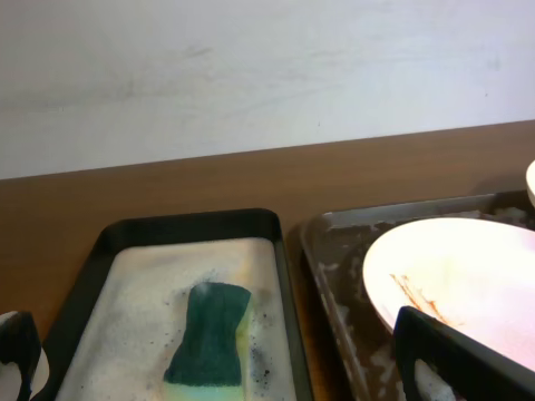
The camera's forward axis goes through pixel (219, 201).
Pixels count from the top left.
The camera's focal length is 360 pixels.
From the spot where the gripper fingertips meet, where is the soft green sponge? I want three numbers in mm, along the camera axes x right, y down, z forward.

(-6, 77, 140)

